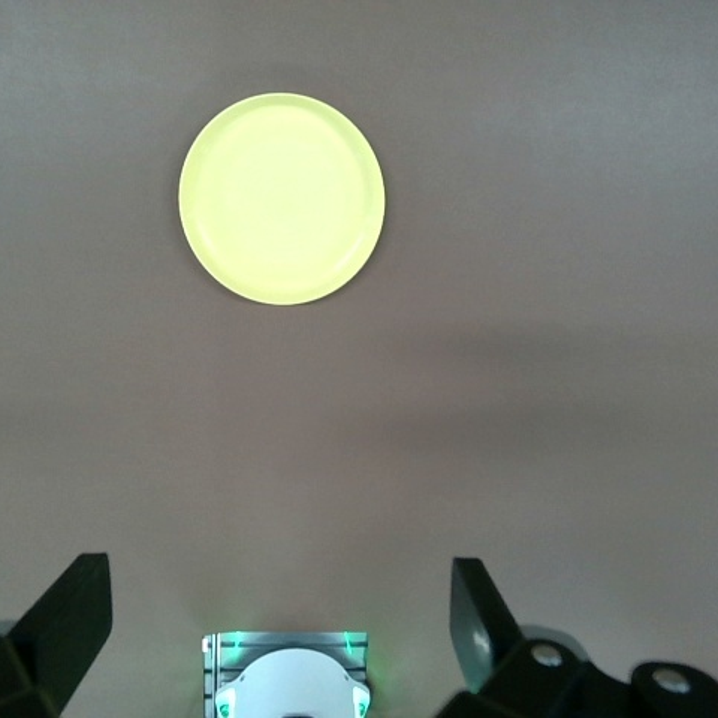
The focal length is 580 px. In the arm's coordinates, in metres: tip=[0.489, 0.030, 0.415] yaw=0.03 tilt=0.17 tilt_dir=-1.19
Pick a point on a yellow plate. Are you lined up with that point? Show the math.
Yellow plate: pixel (280, 186)
Where the gripper would land: (284, 308)
Gap right in the image ≈ -0.001 m
Gap up in the image ≈ 0.114 m
Image right, in the arm's axes = (cos(yaw), sin(yaw)) = (cos(0.03), sin(0.03)) = (1.000, 0.030)
Image up, in the arm's axes = (-sin(yaw), cos(yaw)) = (-0.030, 1.000)
Move = gap right × image right + gap up × image up = -0.001 × (1.000, 0.030) + 0.114 × (-0.030, 1.000) = (-0.004, 0.114) m
Goal = tip + move = (0.489, 0.030) + (-0.004, 0.114) = (0.485, 0.144) m
Length of the move = √((-0.004)² + 0.114²) = 0.114 m
Lined up (within 0.02 m)? 0.114 ≥ 0.02, so no
